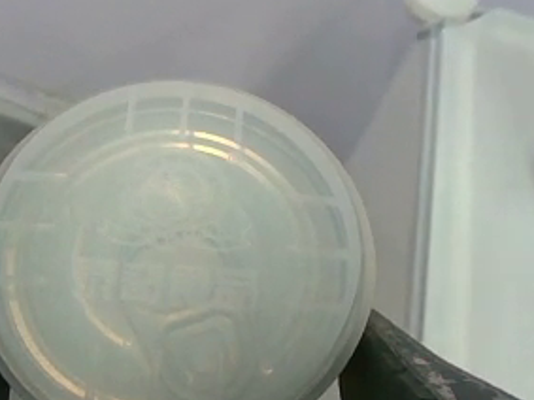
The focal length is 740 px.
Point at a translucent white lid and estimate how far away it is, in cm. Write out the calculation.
Pixel: (172, 257)
Edges: (1, 367), (342, 169)
Apparent size = √((342 − 1)² + (367 − 169)²) = 394 px
Real size ≈ 6.4 cm
Depth = focal length × real size / apparent size = 740 × 6.4 / 394 = 12.0 cm
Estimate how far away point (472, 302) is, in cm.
27.5
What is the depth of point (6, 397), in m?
0.137
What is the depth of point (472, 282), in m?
0.280
